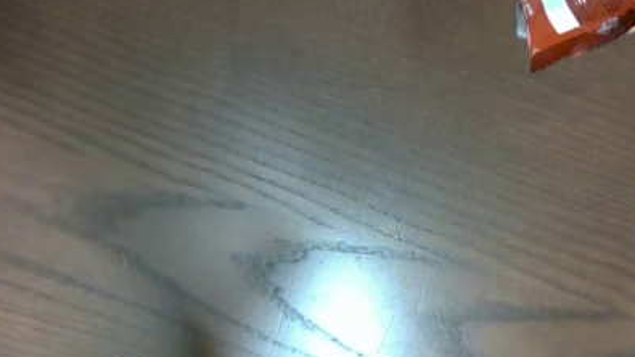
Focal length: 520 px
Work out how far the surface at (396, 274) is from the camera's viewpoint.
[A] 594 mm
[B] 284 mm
B
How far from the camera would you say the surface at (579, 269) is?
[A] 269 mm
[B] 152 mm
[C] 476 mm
A
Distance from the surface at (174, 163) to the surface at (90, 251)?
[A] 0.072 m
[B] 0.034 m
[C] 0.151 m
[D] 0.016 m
A
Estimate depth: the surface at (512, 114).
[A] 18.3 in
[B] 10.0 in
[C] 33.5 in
B
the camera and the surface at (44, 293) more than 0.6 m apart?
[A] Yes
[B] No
B
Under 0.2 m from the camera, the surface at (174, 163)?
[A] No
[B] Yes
A
